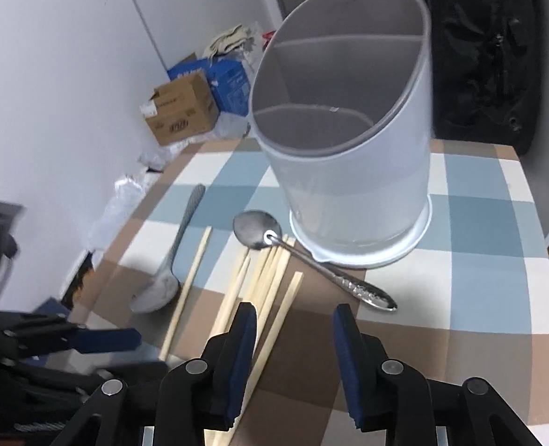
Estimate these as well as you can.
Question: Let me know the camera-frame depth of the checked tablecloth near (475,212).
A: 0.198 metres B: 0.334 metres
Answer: A

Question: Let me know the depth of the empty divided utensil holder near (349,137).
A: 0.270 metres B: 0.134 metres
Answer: B

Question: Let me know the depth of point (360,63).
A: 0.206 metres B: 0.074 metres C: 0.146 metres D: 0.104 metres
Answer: C

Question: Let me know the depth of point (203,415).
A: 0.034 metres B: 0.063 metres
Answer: B

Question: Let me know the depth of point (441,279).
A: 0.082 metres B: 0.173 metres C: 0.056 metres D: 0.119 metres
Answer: B

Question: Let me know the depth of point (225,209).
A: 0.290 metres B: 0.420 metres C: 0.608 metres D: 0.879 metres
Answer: A

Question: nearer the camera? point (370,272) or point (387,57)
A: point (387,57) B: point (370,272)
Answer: A

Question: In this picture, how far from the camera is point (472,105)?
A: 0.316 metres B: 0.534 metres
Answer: A

